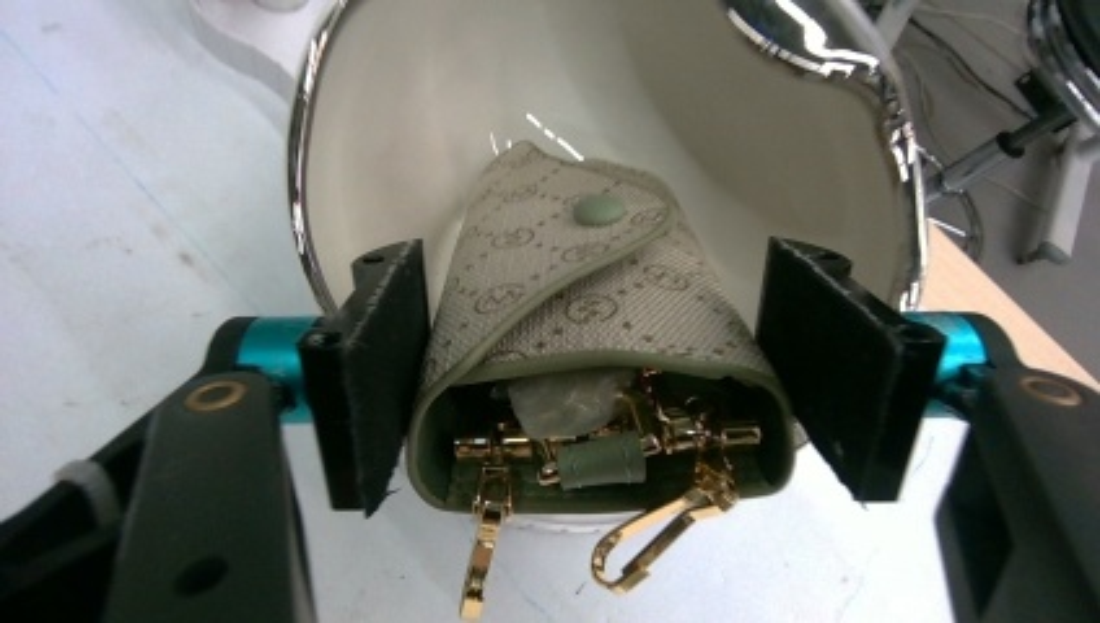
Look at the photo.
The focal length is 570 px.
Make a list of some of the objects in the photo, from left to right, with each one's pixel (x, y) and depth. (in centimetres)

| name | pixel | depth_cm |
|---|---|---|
| white plastic object | [548, 406] | 10.2 |
| gold metal clasp | [714, 491] | 10.3 |
| white bowl | [764, 120] | 11.9 |

